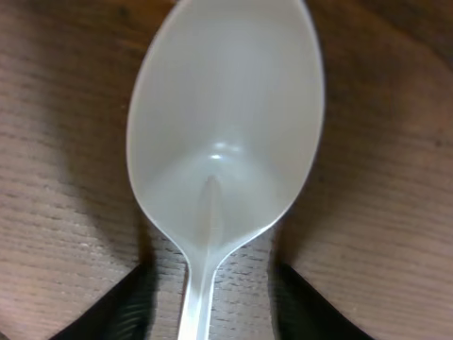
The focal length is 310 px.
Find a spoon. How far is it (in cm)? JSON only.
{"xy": [225, 117], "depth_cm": 6.6}
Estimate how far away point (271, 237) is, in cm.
8.9
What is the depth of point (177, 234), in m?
0.077
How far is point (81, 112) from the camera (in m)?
0.068
